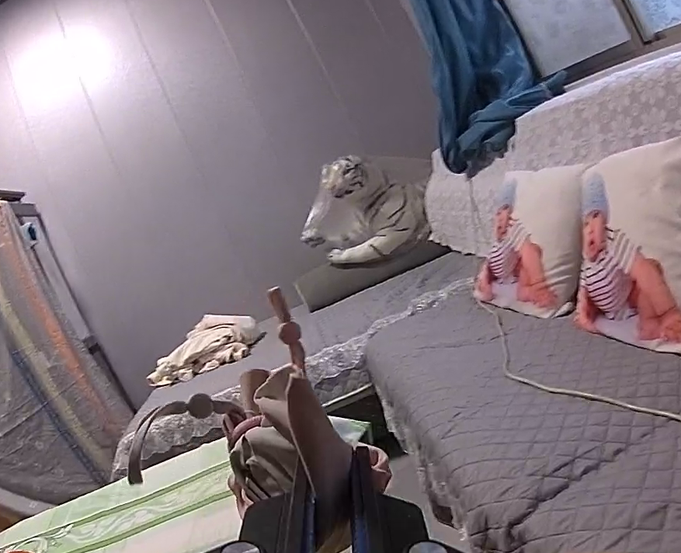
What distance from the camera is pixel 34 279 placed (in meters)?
1.85

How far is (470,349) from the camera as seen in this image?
1.04 m

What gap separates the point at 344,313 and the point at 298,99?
3.950ft

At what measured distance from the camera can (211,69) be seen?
230.7 cm

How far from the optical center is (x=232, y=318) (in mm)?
2064

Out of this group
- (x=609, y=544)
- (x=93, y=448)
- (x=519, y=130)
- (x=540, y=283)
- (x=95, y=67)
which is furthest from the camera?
(x=95, y=67)

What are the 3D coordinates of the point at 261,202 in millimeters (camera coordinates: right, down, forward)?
(-399, -382, 2391)

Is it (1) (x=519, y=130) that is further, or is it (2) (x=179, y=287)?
(2) (x=179, y=287)

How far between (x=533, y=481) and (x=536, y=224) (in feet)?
2.39

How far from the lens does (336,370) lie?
4.873 ft

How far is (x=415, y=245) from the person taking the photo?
2216 mm

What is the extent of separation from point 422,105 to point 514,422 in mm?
2122

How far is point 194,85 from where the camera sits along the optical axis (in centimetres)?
230.1

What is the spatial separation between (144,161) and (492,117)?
1704 mm

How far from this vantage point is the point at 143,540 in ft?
1.75

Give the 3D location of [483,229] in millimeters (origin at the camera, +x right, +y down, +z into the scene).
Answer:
(542, -188, 1764)

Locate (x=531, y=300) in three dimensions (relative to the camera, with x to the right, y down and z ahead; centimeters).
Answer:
(46.4, 4.8, 109.6)

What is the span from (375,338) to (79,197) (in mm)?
1825

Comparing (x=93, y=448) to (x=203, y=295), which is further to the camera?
(x=203, y=295)

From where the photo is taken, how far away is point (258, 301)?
7.933 feet

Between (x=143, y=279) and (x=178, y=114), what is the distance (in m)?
0.89

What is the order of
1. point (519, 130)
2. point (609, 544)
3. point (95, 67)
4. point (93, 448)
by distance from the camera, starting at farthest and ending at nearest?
point (95, 67), point (93, 448), point (519, 130), point (609, 544)
